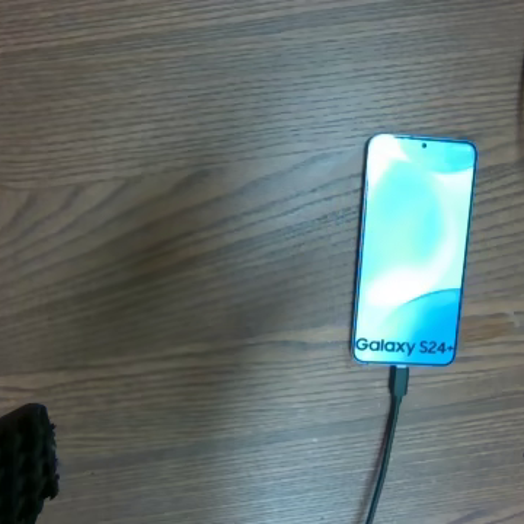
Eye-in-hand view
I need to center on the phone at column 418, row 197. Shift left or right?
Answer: Right
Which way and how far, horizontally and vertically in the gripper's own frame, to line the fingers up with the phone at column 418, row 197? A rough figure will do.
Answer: Right by 9 cm / down by 3 cm
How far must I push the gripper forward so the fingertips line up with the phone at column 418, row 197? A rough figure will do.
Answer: About 24 cm
